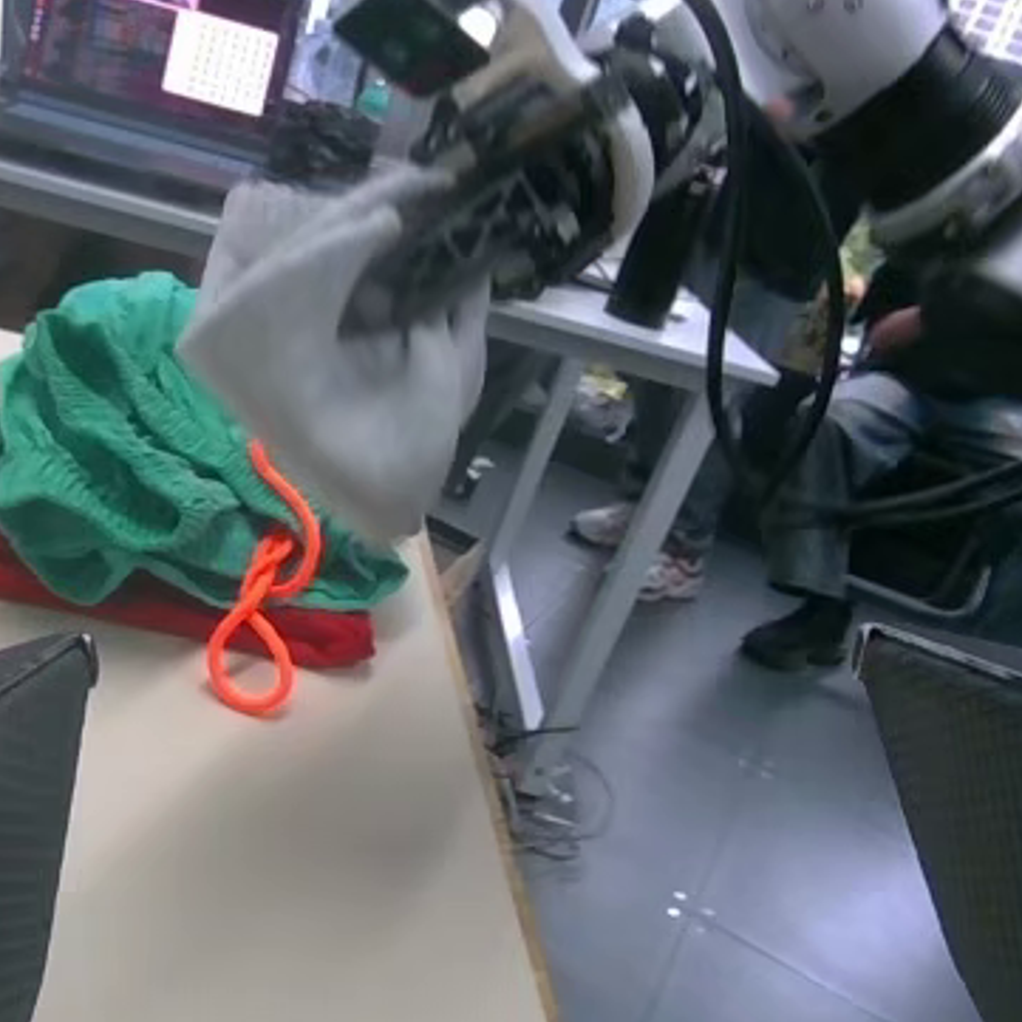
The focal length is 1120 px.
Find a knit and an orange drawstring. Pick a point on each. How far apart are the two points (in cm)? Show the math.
Knit: pixel (106, 462), depth ≈ 42.0 cm
Orange drawstring: pixel (276, 547), depth ≈ 44.9 cm
Gap across the image ≈ 6.9 cm
Depth gap = 44.9 − 42.0 = 2.9 cm
Distance = √(gap across the image² + depth gap²) = √(6.9² + 2.9²) = 7.5 cm
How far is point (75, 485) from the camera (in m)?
0.410
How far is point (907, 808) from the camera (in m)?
0.094
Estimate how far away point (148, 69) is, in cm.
129.2
